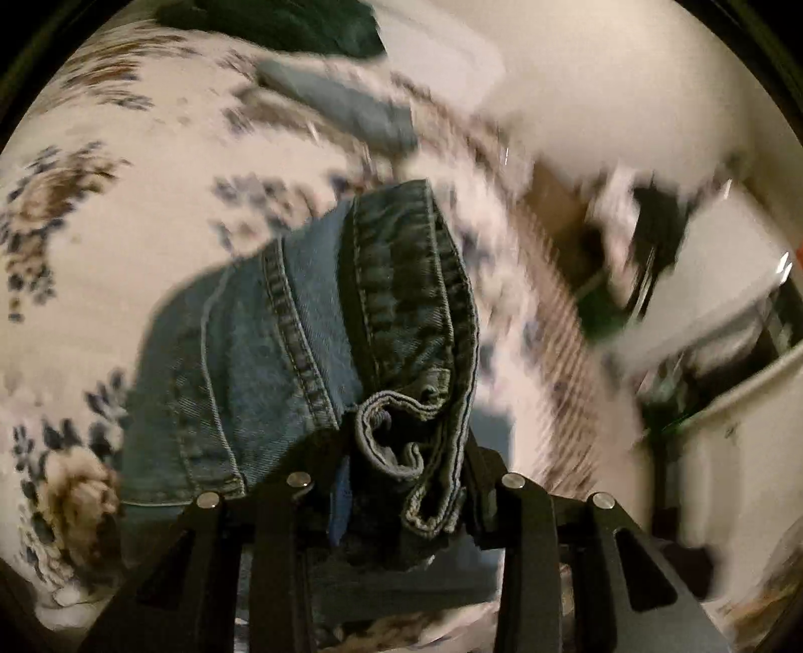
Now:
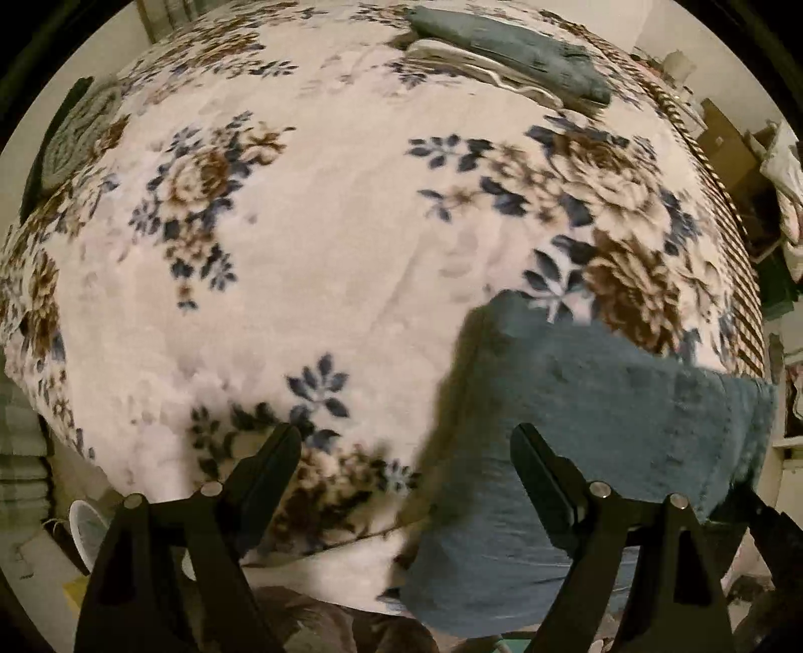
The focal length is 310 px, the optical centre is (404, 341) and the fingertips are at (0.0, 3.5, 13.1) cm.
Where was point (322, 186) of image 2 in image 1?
[135, 214]
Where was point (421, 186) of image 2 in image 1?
[214, 219]
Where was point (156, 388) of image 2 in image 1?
out of view
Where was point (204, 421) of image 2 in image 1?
[22, 440]
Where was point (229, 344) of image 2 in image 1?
[42, 359]
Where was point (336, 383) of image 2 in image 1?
[126, 400]
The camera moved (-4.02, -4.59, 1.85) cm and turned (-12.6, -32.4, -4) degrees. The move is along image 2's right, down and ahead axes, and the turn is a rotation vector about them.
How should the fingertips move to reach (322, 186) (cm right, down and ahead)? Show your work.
Match in image 1: (135, 214)
Lens distortion: too large to triangulate
Depth by eye ≈ 24.7 cm
Right of the camera ≈ -7.4 cm
Down from the camera ≈ -14.0 cm
Offset = (right, down, depth) − fingertips = (-7.4, -14.0, 24.7) − (0.0, 3.5, 13.1) = (-7.4, -17.5, 11.6) cm
Between the fingers? no
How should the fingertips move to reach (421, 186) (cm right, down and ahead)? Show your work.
Match in image 1: (214, 219)
Lens distortion: too large to triangulate
Depth by eye ≈ 25.1 cm
Right of the camera ≈ 1.5 cm
Down from the camera ≈ -13.9 cm
Offset = (right, down, depth) − fingertips = (1.5, -13.9, 25.1) − (0.0, 3.5, 13.1) = (1.5, -17.4, 12.0) cm
Between the fingers? no
